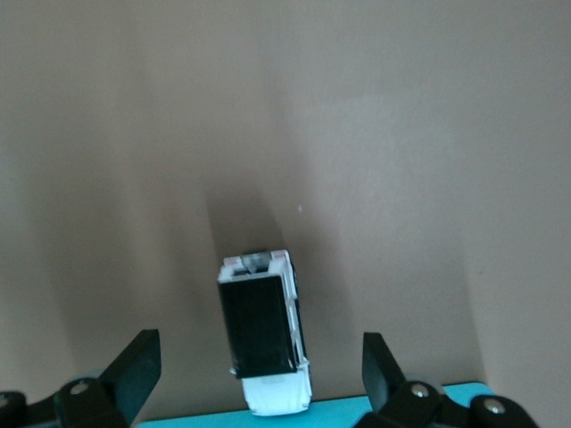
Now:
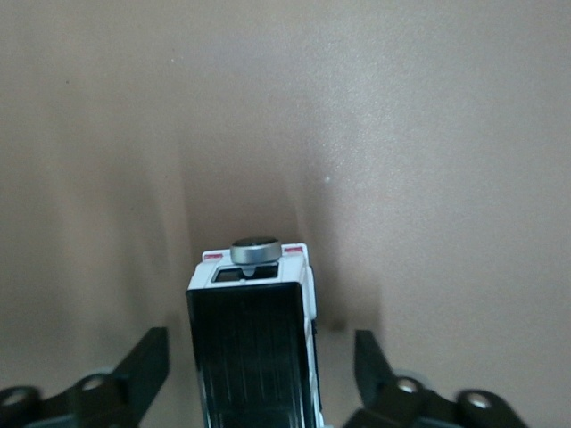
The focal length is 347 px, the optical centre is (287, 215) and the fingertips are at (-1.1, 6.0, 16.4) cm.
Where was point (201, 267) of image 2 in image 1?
[223, 268]
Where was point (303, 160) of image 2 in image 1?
[284, 196]
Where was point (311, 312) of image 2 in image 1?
[292, 292]
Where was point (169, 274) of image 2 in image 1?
[202, 266]
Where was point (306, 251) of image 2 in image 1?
[287, 254]
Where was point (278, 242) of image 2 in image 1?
[269, 250]
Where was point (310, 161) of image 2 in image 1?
[288, 197]
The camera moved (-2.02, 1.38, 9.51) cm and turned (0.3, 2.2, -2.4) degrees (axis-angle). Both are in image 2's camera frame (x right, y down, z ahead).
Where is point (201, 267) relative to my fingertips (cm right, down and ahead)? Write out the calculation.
Match in image 1: (223, 268)
Lens distortion: small
Corrected for the turn = (223, 268) rotated by (-0.3, -2.2, 2.4) degrees = (207, 267)
Disparity in x = 207 − 201 = 6 px, too small to triangulate
Depth by eye ≈ 14.6 cm
Right of the camera = (x − centre x) × depth / focal length = (201 − 287) × 14.6 / 347 = -3.6 cm
Down from the camera = (y − centre y) × depth / focal length = (267 − 215) × 14.6 / 347 = 2.2 cm
Offset = (right, down, depth) − fingertips = (-3.6, 2.2, 14.6) − (-1.1, 6.0, 16.4) = (-2.5, -3.8, -1.8) cm
Between the fingers? no
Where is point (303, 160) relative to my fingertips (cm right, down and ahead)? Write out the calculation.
Match in image 1: (284, 196)
Lens distortion: small
Corrected for the turn = (284, 196) rotated by (-0.3, -2.2, 2.4) degrees = (271, 197)
Disparity in y = 197 − 160 = 37 px
Pixels from centre = 197 − 215 = -18 px
Depth = (focal length × move down − pixels from centre × move ahead) / disparity = (347 × 1.38 − (-18) × 9.51) / 37 = (478.86 − (-171.18)) / 37 = 650.04 / 37 = 17.6 cm
Right of the camera = (x − centre x) × depth / focal length = (303 − 287) × 17.6 / 347 = 0.8 cm
Down from the camera = (y − centre y) × depth / focal length = (160 − 215) × 17.6 / 347 = -2.8 cm
Offset = (right, down, depth) − fingertips = (0.8, -2.8, 17.6) − (-1.1, 6.0, 16.4) = (1.9, -8.8, 1.2) cm
Between the fingers? no
